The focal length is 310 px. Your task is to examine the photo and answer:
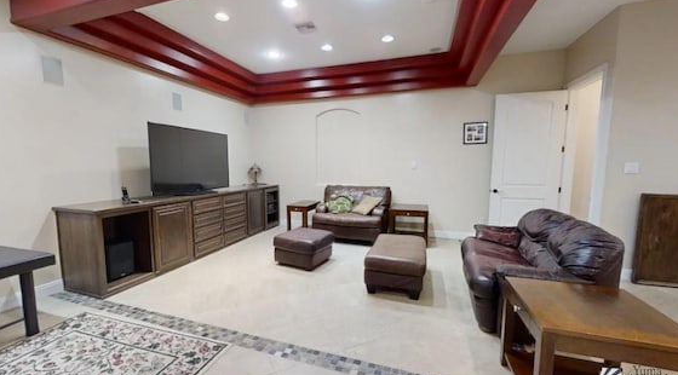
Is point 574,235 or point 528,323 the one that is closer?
point 528,323

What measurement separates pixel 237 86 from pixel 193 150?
180cm

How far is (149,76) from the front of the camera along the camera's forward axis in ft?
13.1

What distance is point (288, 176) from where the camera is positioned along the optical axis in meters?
6.24

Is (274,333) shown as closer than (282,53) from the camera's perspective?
Yes

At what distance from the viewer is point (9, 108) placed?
2.60 meters

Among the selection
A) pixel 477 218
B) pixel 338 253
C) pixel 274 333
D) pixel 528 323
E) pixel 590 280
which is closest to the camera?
pixel 528 323

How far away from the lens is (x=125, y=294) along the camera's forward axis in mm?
2940

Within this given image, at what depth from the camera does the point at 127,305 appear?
2.72 m

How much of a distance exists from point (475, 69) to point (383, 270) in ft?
9.80

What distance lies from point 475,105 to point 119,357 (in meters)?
5.45

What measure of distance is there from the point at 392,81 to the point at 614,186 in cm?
329

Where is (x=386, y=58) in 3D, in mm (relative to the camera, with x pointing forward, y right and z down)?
(5061, 763, -2105)

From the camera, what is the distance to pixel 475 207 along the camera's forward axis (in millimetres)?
5281

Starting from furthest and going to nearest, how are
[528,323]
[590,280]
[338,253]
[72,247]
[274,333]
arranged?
[338,253] → [72,247] → [274,333] → [590,280] → [528,323]

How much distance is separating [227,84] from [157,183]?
95.2 inches

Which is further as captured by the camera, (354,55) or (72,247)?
(354,55)

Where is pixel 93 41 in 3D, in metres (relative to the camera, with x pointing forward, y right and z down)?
(3.18, -2.65, -1.57)

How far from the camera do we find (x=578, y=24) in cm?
385

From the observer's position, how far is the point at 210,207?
4.26m

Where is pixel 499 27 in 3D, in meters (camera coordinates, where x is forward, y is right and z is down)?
(2.79, 1.41, -1.42)

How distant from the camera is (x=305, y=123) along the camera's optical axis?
6.00 metres

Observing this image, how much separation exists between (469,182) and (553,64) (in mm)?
2075
